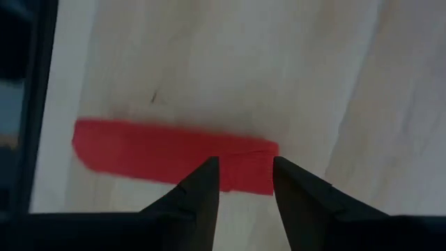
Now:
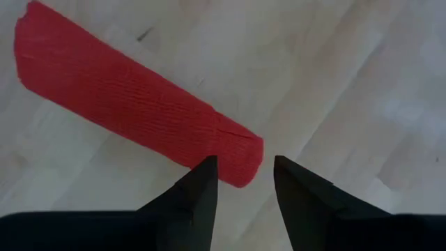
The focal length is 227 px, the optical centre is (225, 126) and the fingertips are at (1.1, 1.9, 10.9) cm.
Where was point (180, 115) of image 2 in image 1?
[196, 150]
